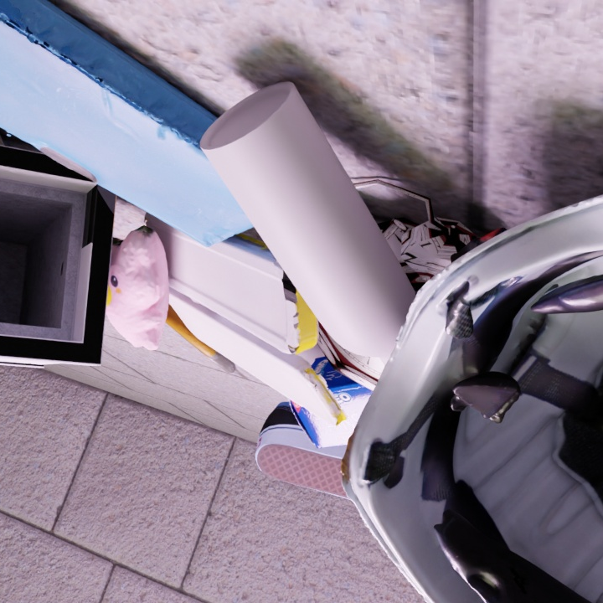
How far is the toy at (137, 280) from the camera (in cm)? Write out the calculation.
Edge pixels: (145, 225), (135, 347)
True size ≈ 9.3 cm
Size in the image = √((145 - 135)² + (347 - 225)²) = 122 px
Focal length ≈ 770 px
Distance from the camera = focal length · true size / size in the image = 770 · 9.3 / 122 = 58.7 cm
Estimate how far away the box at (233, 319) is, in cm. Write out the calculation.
Edge pixels: (147, 214), (340, 421)
True size ≈ 20.2 cm
Size in the image = √((340 - 147)² + (421 - 214)²) = 283 px
Distance from the camera = focal length · true size / size in the image = 770 · 20.2 / 283 = 55.0 cm
